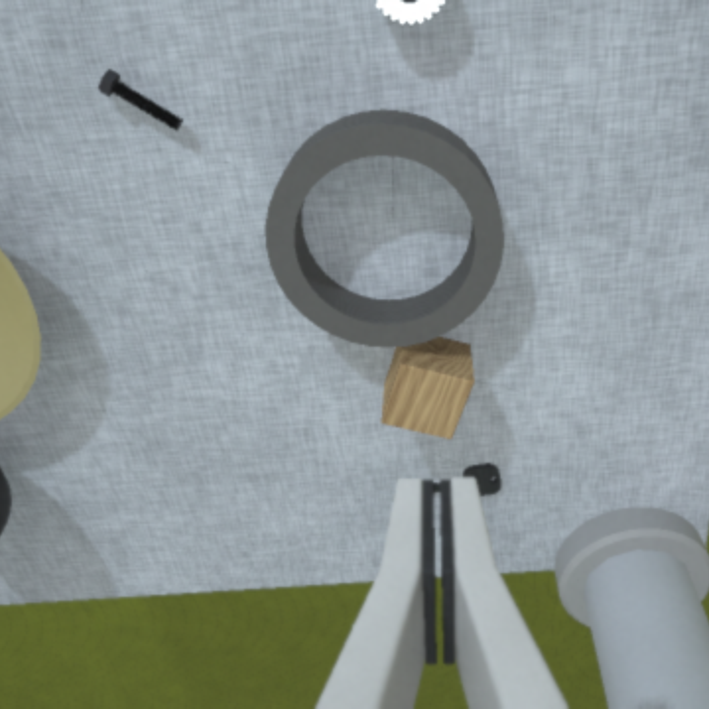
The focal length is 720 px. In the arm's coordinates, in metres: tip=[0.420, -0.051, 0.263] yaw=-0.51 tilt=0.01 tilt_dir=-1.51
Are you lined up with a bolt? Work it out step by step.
Bolt: at (136, 99)
Where the gripper would land: (427, 165)
Gap right in the image: about -0.115 m
Gap up in the image: about 0.032 m
Image right, in the arm's axes = (cos(yaw), sin(yaw)) = (cos(-0.51), sin(-0.51)) = (0.873, -0.488)
Image up, in the arm's axes = (-sin(yaw), cos(yaw)) = (0.488, 0.873)
Move = gap right * image right + gap up * image up = -0.115 * (0.873, -0.488) + 0.032 * (0.488, 0.873) = (-0.085, 0.084) m
Goal = tip + move = (0.420, -0.051) + (-0.085, 0.084) = (0.335, 0.033) m
Length of the move = sqrt((-0.085)^2 + 0.084^2) = 0.120 m
Lined up (within 0.02 m)? 0.120 >= 0.02, so no
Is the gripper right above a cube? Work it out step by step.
Cube: at (428, 386)
Where the gripper would land: (427, 165)
Gap right in the image: about -0.002 m
Gap up in the image: about -0.091 m
Image right, in the arm's axes = (cos(yaw), sin(yaw)) = (cos(-0.51), sin(-0.51)) = (0.873, -0.488)
Image up, in the arm's axes = (-sin(yaw), cos(yaw)) = (0.488, 0.873)
Move = gap right * image right + gap up * image up = -0.002 * (0.873, -0.488) + (-0.091) * (0.488, 0.873) = (-0.046, -0.078) m
Goal = tip + move = (0.420, -0.051) + (-0.046, -0.078) = (0.374, -0.129) m
Length of the move = sqrt((-0.046)^2 + (-0.078)^2) = 0.091 m
Lined up (within 0.02 m)? 0.091 >= 0.02, so no
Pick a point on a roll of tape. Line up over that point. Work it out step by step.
Roll of tape: at (351, 306)
Where the gripper would land: (427, 165)
Gap right in the image: about -0.037 m
Gap up in the image: about -0.059 m
Image right, in the arm's axes = (cos(yaw), sin(yaw)) = (cos(-0.51), sin(-0.51)) = (0.873, -0.488)
Image up, in the arm's axes = (-sin(yaw), cos(yaw)) = (0.488, 0.873)
Move = gap right * image right + gap up * image up = -0.037 * (0.873, -0.488) + (-0.059) * (0.488, 0.873) = (-0.061, -0.033) m
Goal = tip + move = (0.420, -0.051) + (-0.061, -0.033) = (0.359, -0.084) m
Length of the move = sqrt((-0.061)^2 + (-0.033)^2) = 0.069 m
Lined up before the move (within 0.02 m)? 0.069 >= 0.02, so no
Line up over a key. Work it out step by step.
Key: at (485, 479)
Where the gripper would land: (427, 165)
Gap right in the image: about 0.028 m
Gap up in the image: about -0.176 m
Image right, in the arm's axes = (cos(yaw), sin(yaw)) = (cos(-0.51), sin(-0.51)) = (0.873, -0.488)
Image up, in the arm's axes = (-sin(yaw), cos(yaw)) = (0.488, 0.873)
Move = gap right * image right + gap up * image up = 0.028 * (0.873, -0.488) + (-0.176) * (0.488, 0.873) = (-0.061, -0.167) m
Goal = tip + move = (0.420, -0.051) + (-0.061, -0.167) = (0.359, -0.218) m
Length of the move = sqrt((-0.061)^2 + (-0.167)^2) = 0.178 m
Lined up before the move (within 0.02 m)? 0.178 >= 0.02, so no
